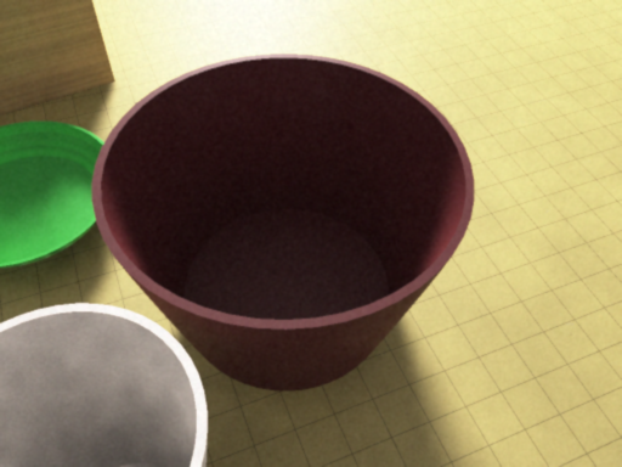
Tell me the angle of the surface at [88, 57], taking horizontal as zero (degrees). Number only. 90
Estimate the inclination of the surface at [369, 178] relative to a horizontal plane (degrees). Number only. 77
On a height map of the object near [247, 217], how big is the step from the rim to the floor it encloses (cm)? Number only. 8.3
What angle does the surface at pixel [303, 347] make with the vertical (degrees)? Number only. 12
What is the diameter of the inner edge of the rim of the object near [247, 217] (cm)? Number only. 13.6
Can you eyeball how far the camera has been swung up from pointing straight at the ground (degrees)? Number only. 39
